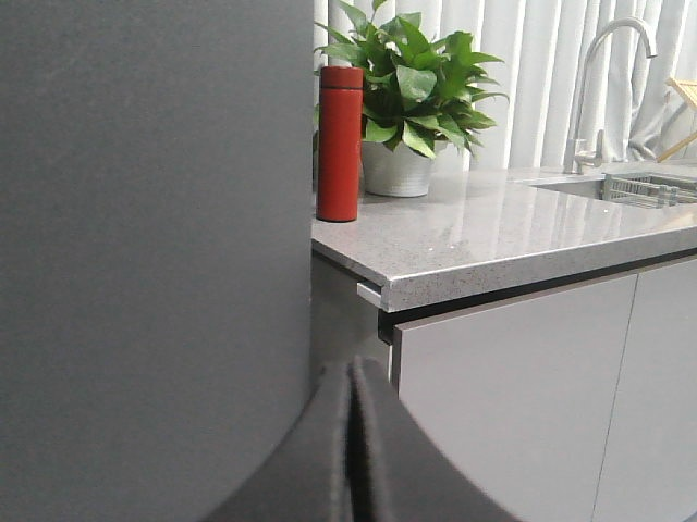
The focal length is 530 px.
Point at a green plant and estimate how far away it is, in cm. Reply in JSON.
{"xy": [422, 91], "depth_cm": 97.3}
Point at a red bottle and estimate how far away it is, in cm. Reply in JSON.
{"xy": [340, 82], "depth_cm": 83.3}
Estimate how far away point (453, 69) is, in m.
1.023
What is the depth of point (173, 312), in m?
0.417
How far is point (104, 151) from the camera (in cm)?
35.8
